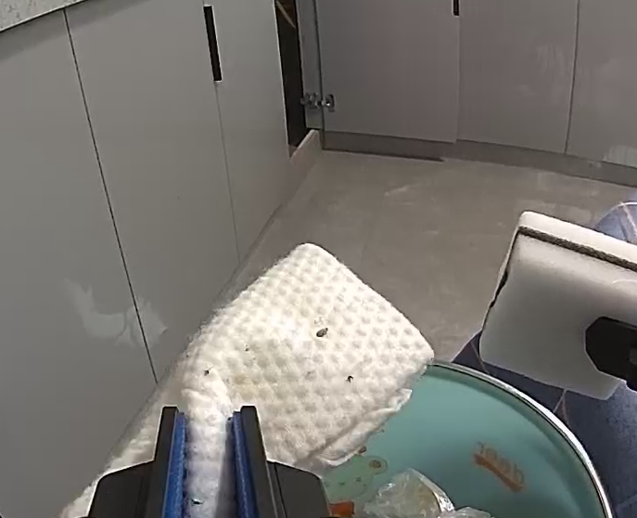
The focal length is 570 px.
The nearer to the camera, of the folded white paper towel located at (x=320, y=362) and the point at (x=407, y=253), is the folded white paper towel located at (x=320, y=362).
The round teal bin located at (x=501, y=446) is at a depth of 11.6 inches.
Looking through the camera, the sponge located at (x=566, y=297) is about 6.7 inches away.
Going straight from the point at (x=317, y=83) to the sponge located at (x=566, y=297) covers 70.7 inches.
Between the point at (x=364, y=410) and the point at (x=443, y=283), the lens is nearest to the point at (x=364, y=410).
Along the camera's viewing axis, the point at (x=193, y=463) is 4.3 inches out.
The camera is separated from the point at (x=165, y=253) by 37.9 inches.
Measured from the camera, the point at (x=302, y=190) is 69.2 inches away.
